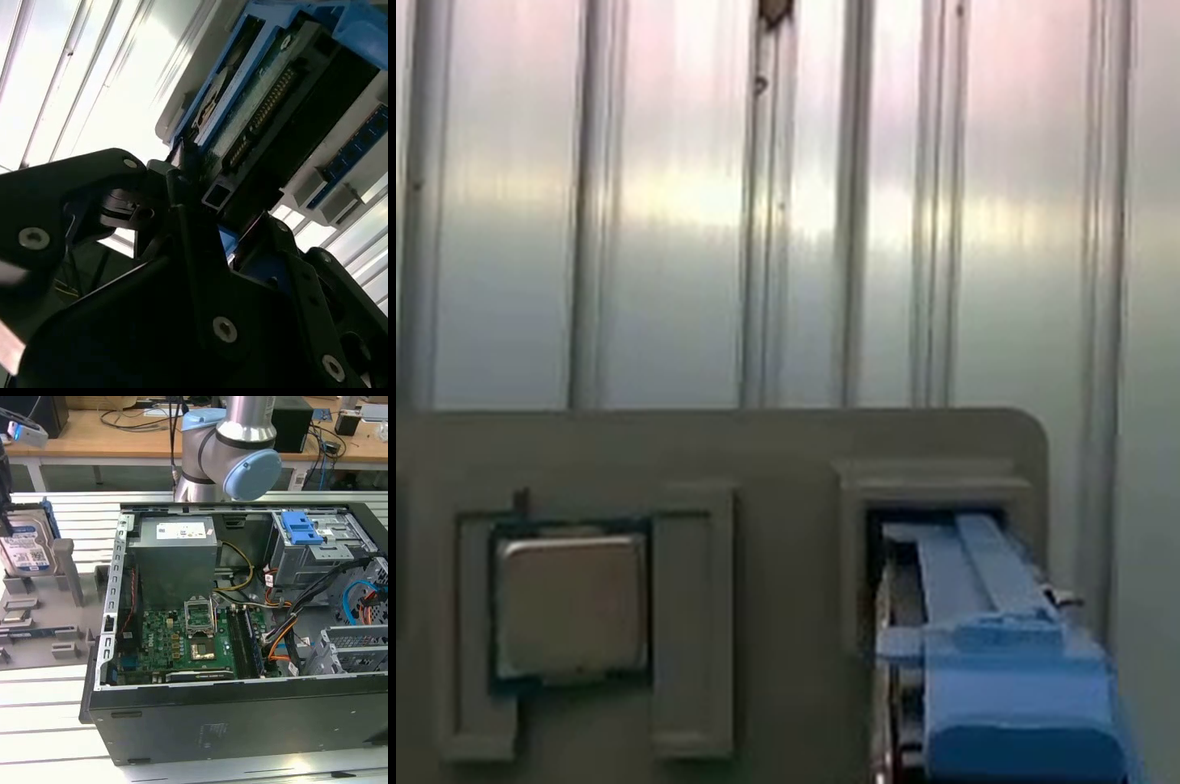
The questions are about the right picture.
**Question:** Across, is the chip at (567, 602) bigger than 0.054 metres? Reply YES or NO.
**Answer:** NO

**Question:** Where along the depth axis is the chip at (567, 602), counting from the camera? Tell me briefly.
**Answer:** Roughly 0.282 metres from the viewpoint.

